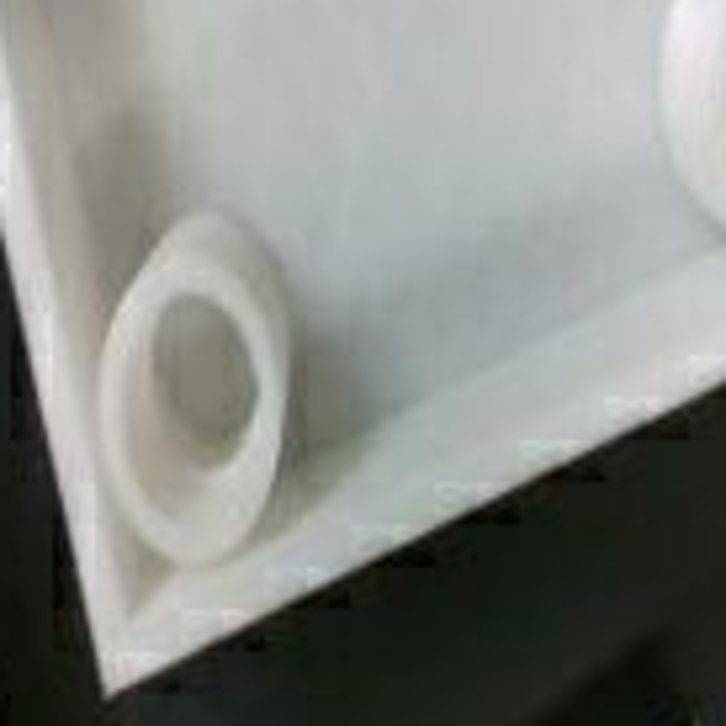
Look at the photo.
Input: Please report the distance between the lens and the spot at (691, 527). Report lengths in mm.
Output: approx. 189 mm
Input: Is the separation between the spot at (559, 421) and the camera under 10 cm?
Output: no
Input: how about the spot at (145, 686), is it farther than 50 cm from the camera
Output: no
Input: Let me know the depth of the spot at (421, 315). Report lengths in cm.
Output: approx. 18.0 cm
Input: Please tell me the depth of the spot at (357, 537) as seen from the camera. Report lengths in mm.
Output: approx. 157 mm
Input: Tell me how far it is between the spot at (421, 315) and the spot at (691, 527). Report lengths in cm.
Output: approx. 6.9 cm
